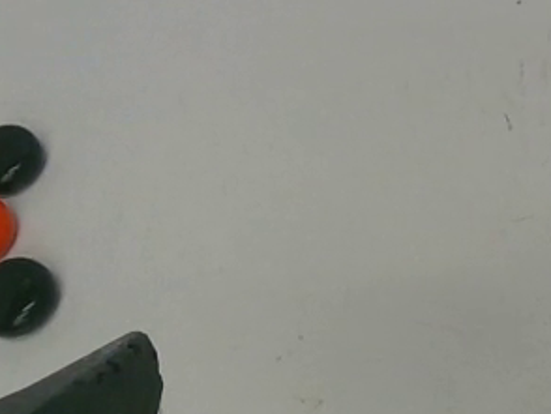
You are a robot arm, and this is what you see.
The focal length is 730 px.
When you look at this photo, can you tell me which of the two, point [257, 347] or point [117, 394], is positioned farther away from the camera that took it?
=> point [257, 347]
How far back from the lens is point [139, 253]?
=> 18.1 in
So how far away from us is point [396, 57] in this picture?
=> 19.2 in
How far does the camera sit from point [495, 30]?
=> 18.8 in
